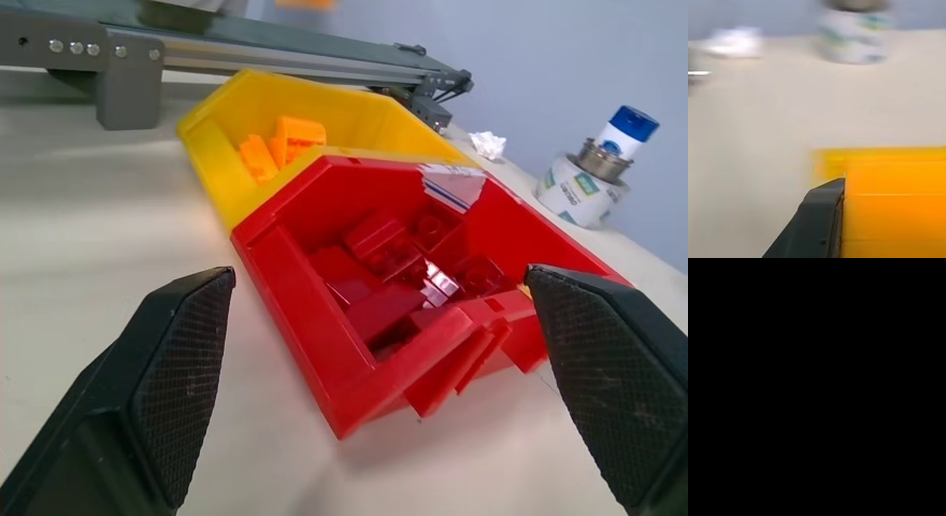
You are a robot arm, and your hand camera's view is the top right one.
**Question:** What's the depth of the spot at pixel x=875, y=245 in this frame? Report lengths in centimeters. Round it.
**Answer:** Approx. 8 centimeters.

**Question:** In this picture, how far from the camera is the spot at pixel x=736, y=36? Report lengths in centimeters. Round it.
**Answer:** Approx. 49 centimeters.

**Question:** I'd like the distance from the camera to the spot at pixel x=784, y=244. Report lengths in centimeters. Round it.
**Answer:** Approx. 7 centimeters.

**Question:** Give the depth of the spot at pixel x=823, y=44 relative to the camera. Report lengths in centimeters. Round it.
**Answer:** Approx. 51 centimeters.

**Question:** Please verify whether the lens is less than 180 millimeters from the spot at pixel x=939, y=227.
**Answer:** Yes.

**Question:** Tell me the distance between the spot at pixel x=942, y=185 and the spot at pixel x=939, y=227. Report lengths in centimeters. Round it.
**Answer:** Approx. 1 centimeter.

